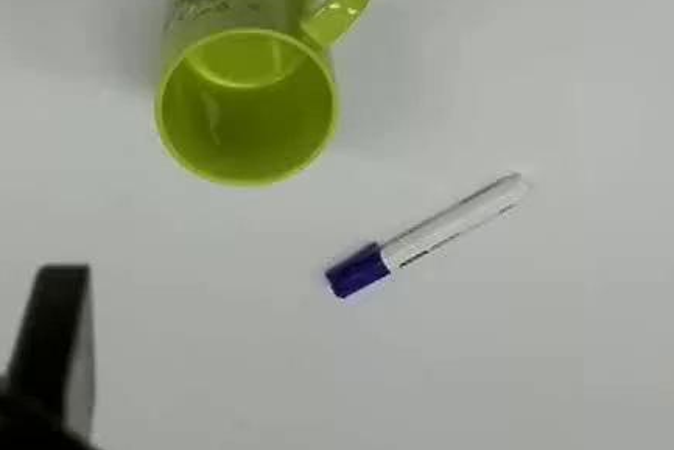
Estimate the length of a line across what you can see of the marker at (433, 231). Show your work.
Physical size ≈ 13.0 cm
Edge pixels: (330, 285), (526, 183)
Size in the image = √((526 - 330)² + (285 - 183)²) = 221 px
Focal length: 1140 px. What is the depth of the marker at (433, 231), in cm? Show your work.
Depth = focal length · physical size / size in the image = 1140 · 13.0 / 221 = 67.1 cm
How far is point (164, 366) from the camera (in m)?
0.76
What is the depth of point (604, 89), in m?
0.63
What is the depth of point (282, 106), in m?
0.59
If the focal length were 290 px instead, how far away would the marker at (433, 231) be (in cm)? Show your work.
Depth = focal length · physical size / size in the image = 290 · 13.0 / 221 = 17.1 cm
